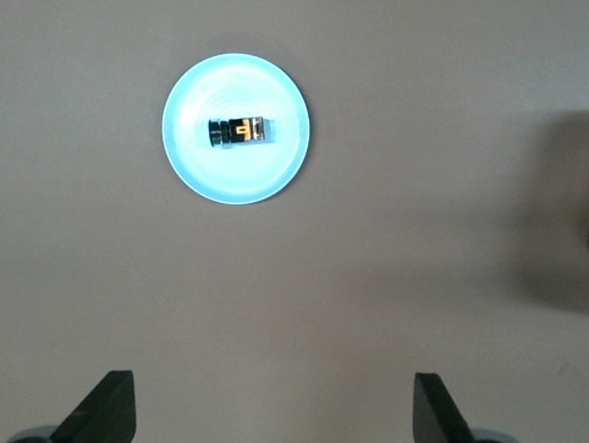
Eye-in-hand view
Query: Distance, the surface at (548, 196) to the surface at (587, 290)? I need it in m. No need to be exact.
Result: 0.14
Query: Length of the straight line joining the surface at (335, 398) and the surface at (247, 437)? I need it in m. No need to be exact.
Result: 0.14
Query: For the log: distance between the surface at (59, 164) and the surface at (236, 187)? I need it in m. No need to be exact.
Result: 0.24
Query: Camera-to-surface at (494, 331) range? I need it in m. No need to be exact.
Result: 0.63
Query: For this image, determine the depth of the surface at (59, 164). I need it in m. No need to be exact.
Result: 0.63
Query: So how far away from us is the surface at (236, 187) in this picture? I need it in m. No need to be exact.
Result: 0.61
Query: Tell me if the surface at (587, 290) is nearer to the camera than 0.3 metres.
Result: No
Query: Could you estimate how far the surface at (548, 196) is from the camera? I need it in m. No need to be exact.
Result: 0.59
